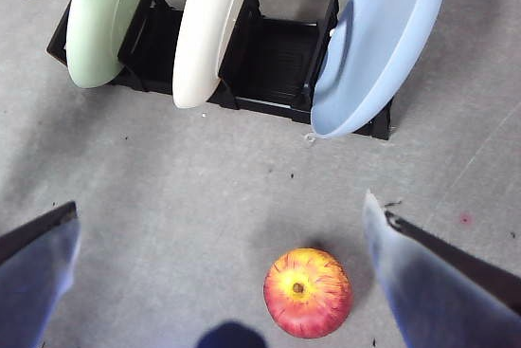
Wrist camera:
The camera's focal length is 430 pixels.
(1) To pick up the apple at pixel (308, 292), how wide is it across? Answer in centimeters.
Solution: 7.0 cm
